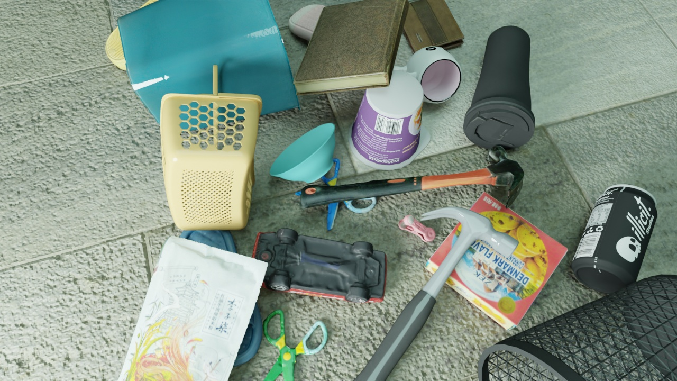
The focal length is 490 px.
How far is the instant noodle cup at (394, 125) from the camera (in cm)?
74.8
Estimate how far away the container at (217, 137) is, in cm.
66.4
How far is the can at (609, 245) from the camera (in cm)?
69.2
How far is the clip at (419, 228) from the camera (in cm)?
72.3
